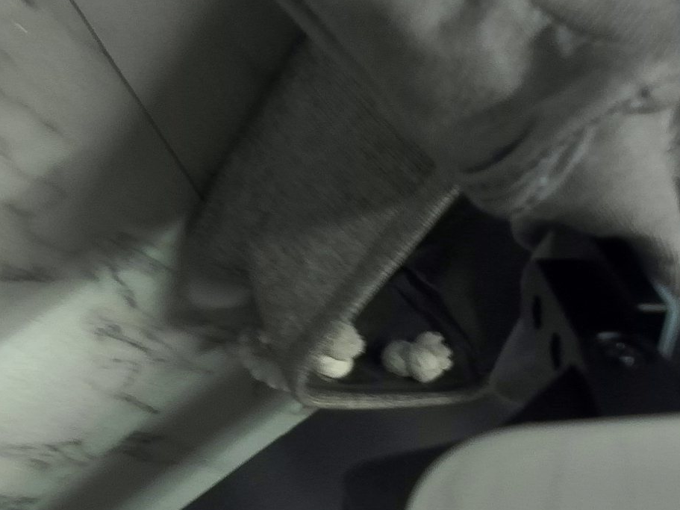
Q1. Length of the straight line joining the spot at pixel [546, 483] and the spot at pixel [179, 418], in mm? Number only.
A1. 503

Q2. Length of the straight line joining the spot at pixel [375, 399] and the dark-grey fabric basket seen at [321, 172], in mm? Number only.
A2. 128

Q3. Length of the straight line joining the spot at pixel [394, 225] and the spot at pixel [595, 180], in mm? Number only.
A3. 194

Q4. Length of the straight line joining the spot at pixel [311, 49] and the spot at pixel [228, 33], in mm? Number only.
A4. 37

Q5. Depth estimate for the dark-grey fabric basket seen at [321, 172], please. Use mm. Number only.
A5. 341

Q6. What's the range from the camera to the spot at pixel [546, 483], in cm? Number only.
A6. 7.5

